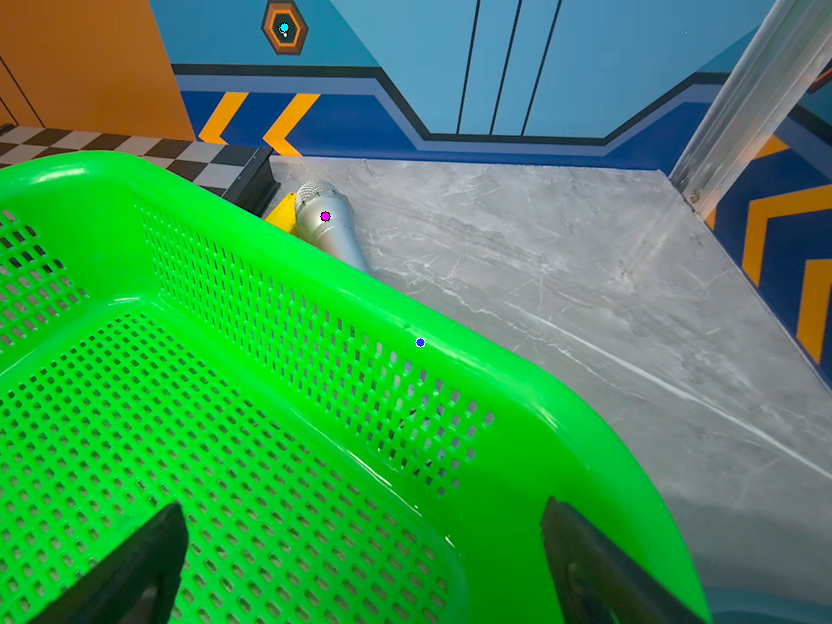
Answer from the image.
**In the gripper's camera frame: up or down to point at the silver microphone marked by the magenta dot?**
Up.

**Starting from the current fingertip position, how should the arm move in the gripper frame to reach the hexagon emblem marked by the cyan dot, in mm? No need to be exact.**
Left by 86 mm, up by 168 mm, forward by 387 mm.

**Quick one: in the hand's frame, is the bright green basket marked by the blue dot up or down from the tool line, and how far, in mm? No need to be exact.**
Up by 12 mm.

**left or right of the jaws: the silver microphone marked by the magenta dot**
Left.

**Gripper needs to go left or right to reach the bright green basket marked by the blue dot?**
Right.

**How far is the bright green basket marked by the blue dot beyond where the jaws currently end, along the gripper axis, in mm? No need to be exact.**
Roughly 68 mm.

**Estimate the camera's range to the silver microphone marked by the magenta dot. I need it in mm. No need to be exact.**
Roughly 288 mm.

